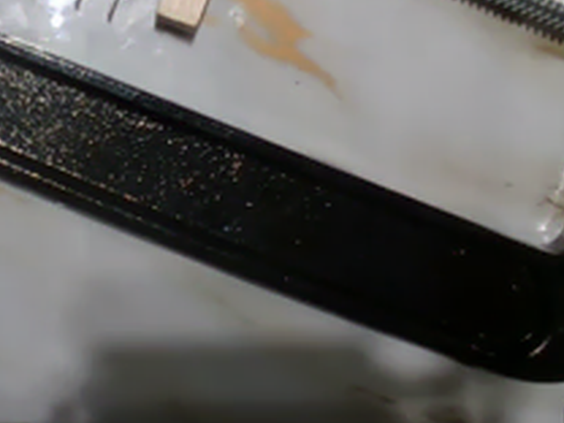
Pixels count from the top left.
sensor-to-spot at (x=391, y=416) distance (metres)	0.445
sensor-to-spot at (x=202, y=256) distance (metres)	0.420
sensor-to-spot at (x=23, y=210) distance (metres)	0.418
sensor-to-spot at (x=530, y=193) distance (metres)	0.448
